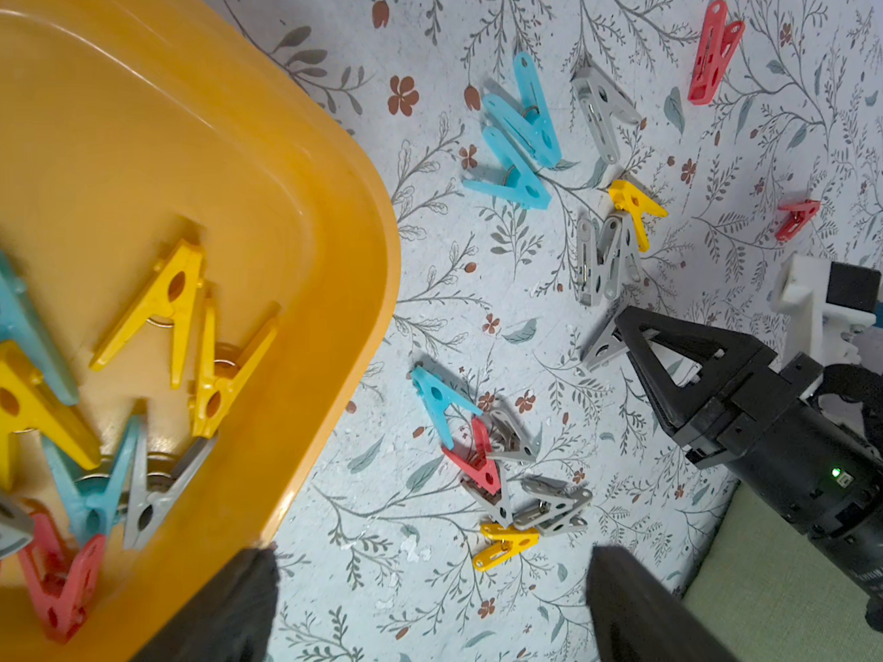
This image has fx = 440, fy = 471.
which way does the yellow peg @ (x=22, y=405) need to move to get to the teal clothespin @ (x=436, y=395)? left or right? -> right
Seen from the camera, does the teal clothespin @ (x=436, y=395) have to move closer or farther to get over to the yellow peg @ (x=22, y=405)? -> closer
